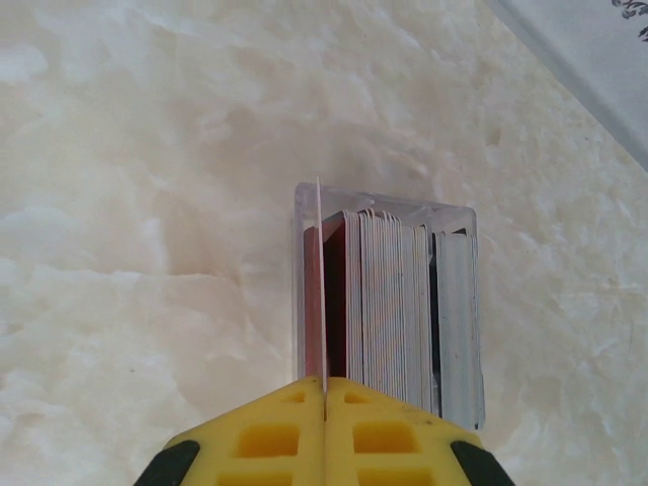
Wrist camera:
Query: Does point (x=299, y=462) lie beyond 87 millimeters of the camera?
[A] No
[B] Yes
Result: A
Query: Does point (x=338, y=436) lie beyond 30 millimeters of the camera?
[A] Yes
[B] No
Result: A
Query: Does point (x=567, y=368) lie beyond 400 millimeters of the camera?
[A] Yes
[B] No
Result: B
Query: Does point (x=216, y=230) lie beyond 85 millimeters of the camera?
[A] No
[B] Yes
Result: B
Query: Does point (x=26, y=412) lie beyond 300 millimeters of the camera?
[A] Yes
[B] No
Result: B
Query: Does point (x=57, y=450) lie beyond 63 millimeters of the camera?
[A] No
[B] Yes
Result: B
